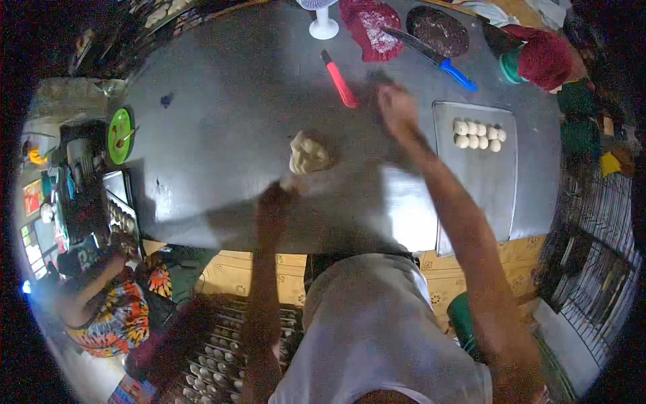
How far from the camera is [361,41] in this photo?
1.389 ft

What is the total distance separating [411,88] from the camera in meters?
0.448

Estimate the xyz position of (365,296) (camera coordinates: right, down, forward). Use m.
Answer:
(0.073, 0.199, 0.403)

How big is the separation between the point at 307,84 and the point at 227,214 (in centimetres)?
42.4

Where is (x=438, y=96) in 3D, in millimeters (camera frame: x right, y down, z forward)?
(286, -282, 443)

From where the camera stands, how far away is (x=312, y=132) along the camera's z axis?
482 millimetres

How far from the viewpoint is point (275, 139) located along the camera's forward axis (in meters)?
0.492

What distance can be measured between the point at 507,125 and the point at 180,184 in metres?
1.062

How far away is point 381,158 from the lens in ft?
1.640

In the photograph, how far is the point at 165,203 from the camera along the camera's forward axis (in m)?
0.560

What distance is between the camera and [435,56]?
39.1 cm

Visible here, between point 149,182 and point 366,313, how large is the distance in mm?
822

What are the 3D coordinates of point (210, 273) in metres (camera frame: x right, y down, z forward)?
(-1.151, 0.671, 1.655)

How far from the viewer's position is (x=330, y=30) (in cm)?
41.1

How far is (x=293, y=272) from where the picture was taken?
5.103 ft
